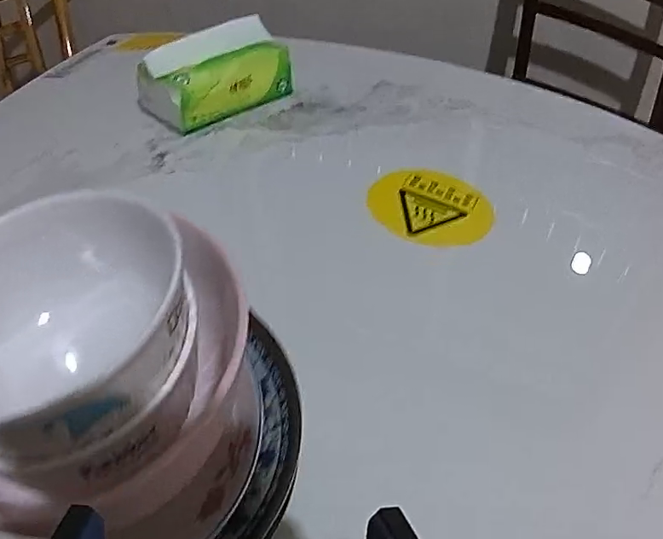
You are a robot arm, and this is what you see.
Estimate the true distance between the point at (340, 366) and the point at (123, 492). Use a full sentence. From the point at (340, 366) to the point at (123, 492) it is 16 centimetres.
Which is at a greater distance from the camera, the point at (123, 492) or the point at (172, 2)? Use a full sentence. For the point at (123, 492) versus the point at (172, 2), the deeper object is the point at (172, 2).
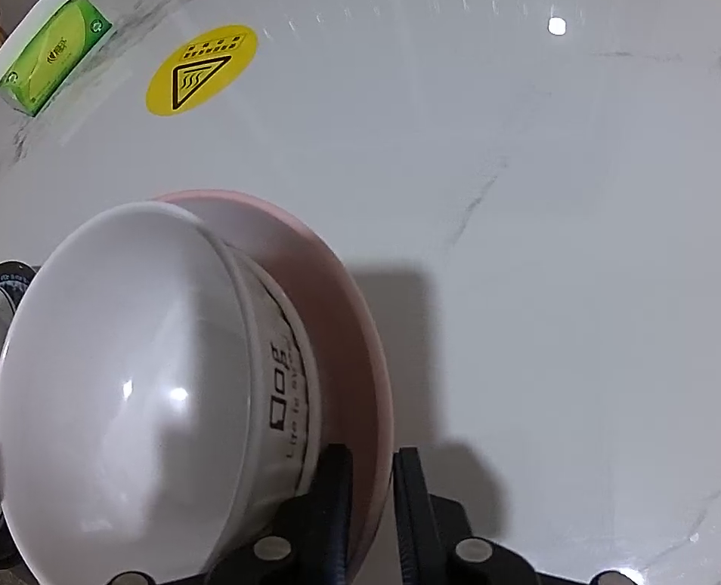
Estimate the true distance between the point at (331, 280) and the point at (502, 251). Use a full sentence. From the point at (331, 280) to the point at (502, 251) it is 10 centimetres.
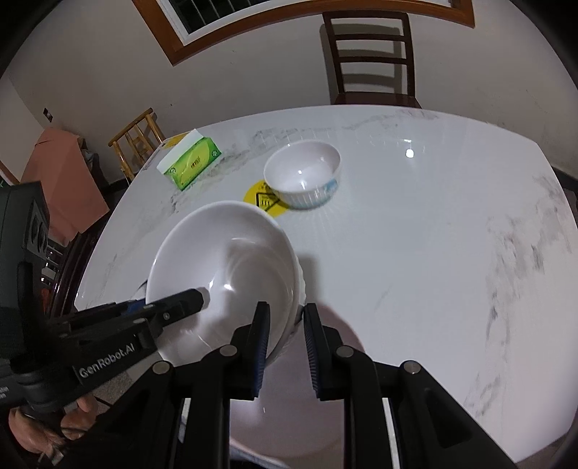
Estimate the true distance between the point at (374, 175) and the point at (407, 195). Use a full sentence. From the point at (374, 175) to the point at (407, 195) it is 7 centimetres.
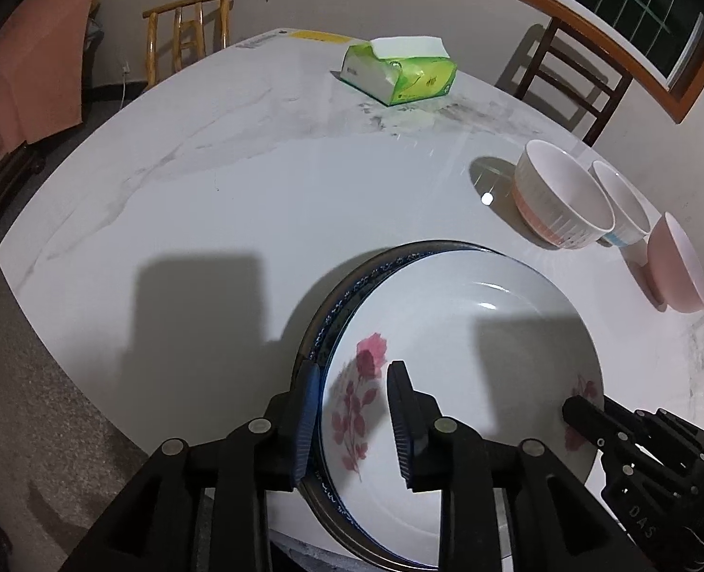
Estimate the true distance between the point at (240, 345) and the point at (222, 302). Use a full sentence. From the point at (240, 345) to the point at (222, 302) it is 3 centimetres.
